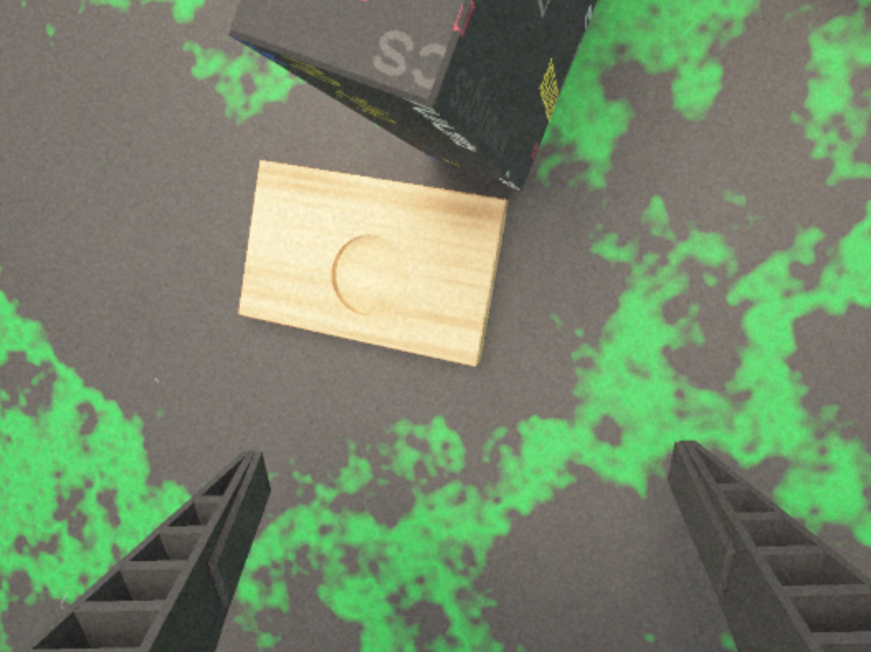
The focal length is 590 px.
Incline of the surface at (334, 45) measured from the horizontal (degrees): 0
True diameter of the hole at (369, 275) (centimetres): 3
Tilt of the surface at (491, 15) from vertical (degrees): 0
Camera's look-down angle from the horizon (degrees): 74
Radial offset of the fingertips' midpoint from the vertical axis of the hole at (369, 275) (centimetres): 6
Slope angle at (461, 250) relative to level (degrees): 0
